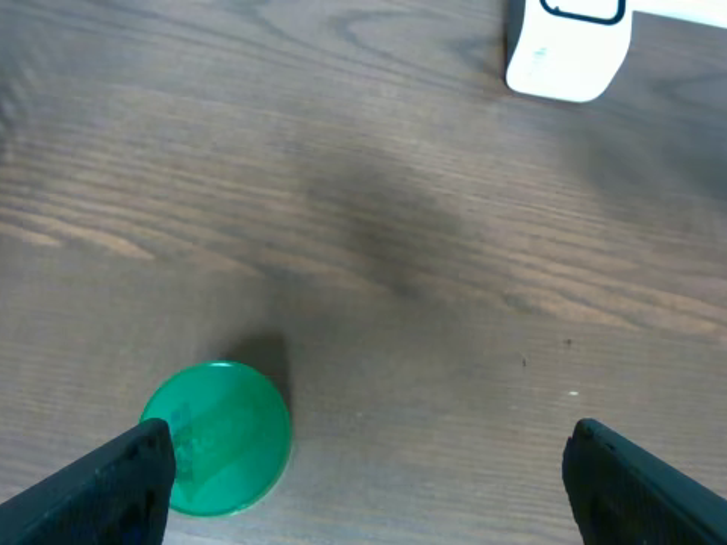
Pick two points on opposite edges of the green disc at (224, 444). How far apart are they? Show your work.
Real size: about 6.3 cm
Edges: (196, 365), (246, 506)
Size in pixels = sqrt((246 - 196)^2 + (506 - 365)^2) = 150 px
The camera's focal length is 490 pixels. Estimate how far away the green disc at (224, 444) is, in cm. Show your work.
Distance = focal length * real size / size in pixels = 490 * 6.3 / 150 = 20.6 cm
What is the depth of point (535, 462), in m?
0.30
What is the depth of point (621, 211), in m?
0.39
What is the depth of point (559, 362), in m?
0.33
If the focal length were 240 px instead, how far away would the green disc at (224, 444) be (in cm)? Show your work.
Distance = focal length * real size / size in pixels = 240 * 6.3 / 150 = 10.1 cm
